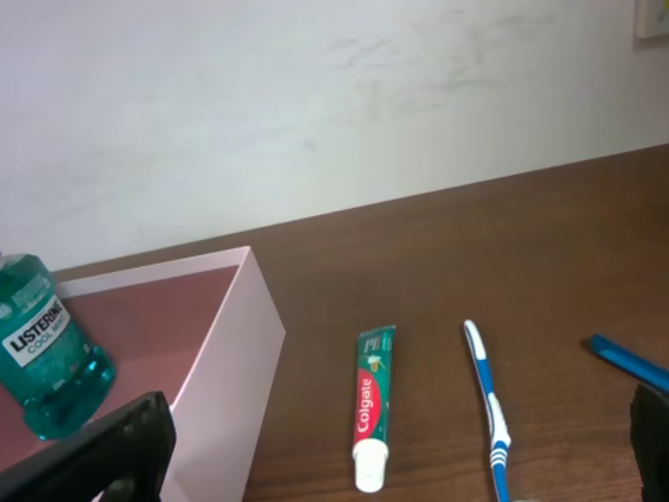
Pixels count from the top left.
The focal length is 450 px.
Is the mouthwash @ x=24, y=342 beyond where the jaws end up after a 10 cm advance along their pointing direction? Return a boolean. true
Camera view: the mouthwash @ x=24, y=342 left or right of the gripper? Tell me briefly. Confirmed: left.
